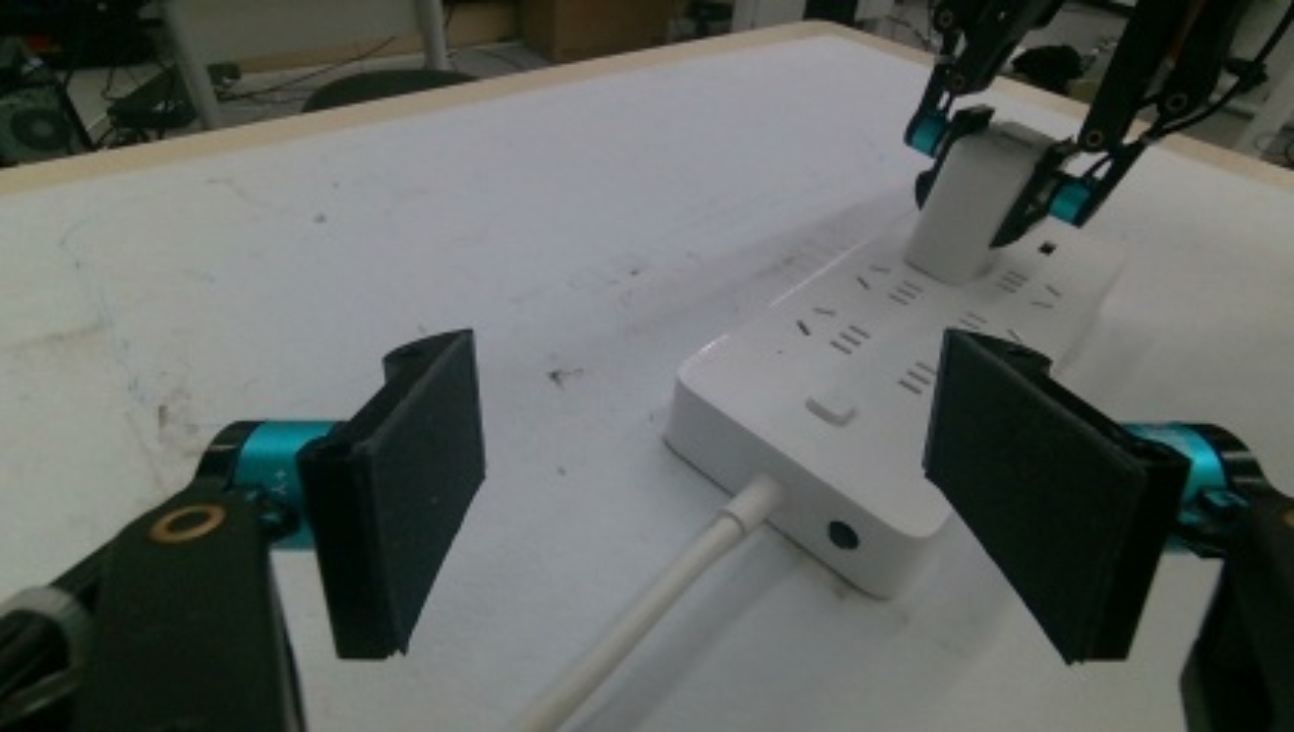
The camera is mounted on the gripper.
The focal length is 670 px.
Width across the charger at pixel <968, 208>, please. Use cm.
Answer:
2.7 cm.
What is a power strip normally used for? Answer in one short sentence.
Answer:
It is used to power several electrical devices from a single wall outlet.
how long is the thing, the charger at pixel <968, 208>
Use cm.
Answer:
6.1 cm.
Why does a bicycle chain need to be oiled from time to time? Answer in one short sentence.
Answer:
Oil reduces friction and wear and helps prevent rust.
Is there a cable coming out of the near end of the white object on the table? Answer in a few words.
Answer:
Yes, there is.
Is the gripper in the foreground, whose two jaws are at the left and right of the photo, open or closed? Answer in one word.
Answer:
Open
